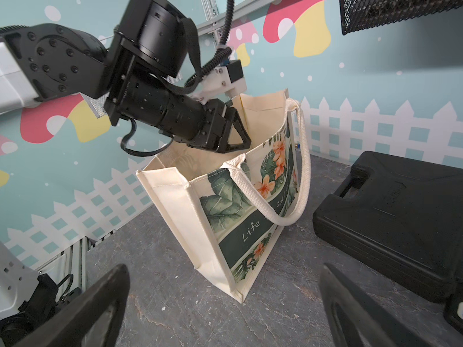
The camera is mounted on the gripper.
> what sideways move puts the gripper in line with the canvas bag at (180, 217)? Measure in cm. No need to be exact. Return JSON. Count right as positive.
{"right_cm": -7}
> Given the gripper's current pointing direction, how far ahead of the fingertips is the handle at (306, 169)? Measure in cm. No need to be exact. Return JSON.
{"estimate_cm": 25}
